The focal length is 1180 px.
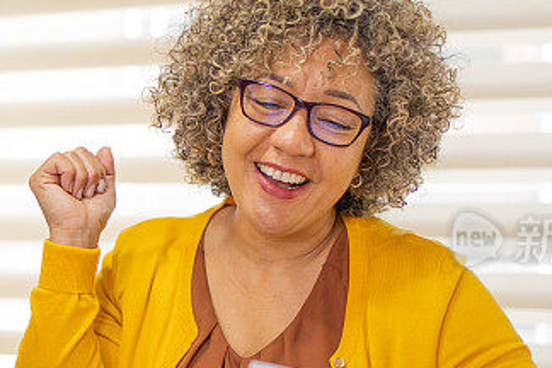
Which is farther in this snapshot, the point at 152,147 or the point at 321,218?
the point at 152,147

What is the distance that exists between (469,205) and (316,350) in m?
1.03

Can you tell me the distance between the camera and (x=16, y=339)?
2.84 meters

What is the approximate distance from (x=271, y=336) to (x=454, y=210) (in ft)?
3.27

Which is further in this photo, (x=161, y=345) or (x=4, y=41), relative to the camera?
(x=4, y=41)

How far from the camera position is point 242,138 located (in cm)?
169

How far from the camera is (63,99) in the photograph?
2899mm

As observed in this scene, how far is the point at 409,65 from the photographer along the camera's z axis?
1.77m

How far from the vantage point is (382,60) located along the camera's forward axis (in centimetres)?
173

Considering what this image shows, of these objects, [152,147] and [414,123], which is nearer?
[414,123]

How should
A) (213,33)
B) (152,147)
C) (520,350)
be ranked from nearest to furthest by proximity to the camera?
(520,350)
(213,33)
(152,147)

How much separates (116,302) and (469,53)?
1.20m

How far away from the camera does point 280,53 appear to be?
5.60ft

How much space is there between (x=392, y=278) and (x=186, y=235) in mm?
332

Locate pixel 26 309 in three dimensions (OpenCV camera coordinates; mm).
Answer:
(-618, 310, 2878)

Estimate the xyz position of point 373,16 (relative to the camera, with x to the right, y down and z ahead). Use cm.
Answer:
(14, -24, 174)

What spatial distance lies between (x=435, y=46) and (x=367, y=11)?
0.18 metres

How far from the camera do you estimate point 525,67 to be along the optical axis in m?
2.57

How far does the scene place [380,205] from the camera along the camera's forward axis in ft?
6.19

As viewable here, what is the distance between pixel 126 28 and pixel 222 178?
104cm

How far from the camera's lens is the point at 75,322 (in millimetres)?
1544

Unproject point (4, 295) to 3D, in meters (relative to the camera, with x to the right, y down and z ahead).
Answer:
(-0.67, 0.28, 2.86)

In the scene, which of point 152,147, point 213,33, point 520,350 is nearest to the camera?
point 520,350
